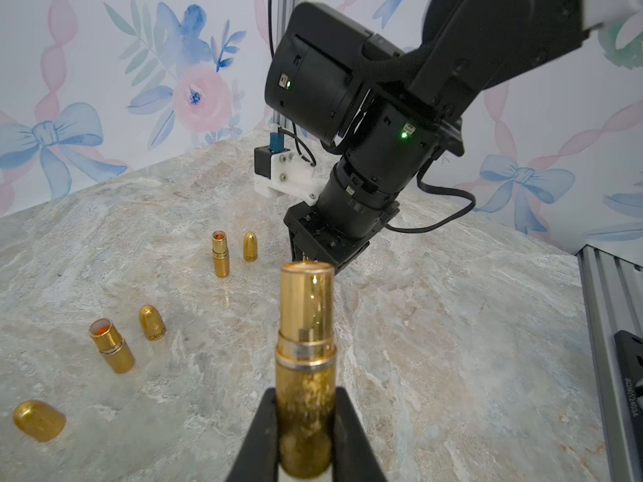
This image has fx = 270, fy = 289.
- Is it the lipstick at pixel (x=306, y=325) or the spot at (x=166, y=411) that's farther from the camera?
- The spot at (x=166, y=411)
- Please tell me the depth of the spot at (x=138, y=190) as seen from the camera.
- 42.8 cm
- What's the depth to the spot at (x=223, y=323)?
- 29.3 cm
- I'd like the distance from the camera to the spot at (x=294, y=339).
- 7.6 cm
- Depth of the spot at (x=223, y=223) minus depth of the spot at (x=375, y=144)?
- 21.4 cm
- Tell me how far it is between the lipstick at pixel (x=306, y=325) and the spot at (x=294, y=339).
- 0.5 cm
